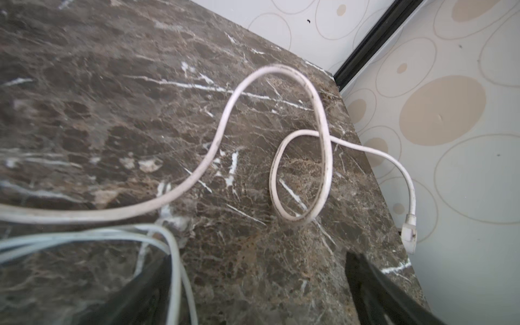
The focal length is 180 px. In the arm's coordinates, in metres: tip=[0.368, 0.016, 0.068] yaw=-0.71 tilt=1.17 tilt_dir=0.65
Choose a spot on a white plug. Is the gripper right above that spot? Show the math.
White plug: at (409, 231)
Spot straight below the gripper: (229, 278)
Offset right in the picture: about 0.241 m
Offset up in the picture: about 0.063 m
Picture right, in the arm's axes = (cos(yaw), sin(yaw)) = (cos(-0.71), sin(-0.71)) = (0.758, -0.652)
Picture up, in the arm's axes = (-sin(yaw), cos(yaw)) = (0.652, 0.758)
Move = offset right * picture right + offset up * picture up = 0.241 * (0.758, -0.652) + 0.063 * (0.652, 0.758) = (0.224, -0.109) m
Goal = tip + move = (0.368, 0.016) + (0.224, -0.109) = (0.592, -0.093) m
Distance to move = sqrt(0.224^2 + (-0.109)^2) = 0.249 m
Lined up (within 0.02 m)? 0.249 >= 0.02, so no
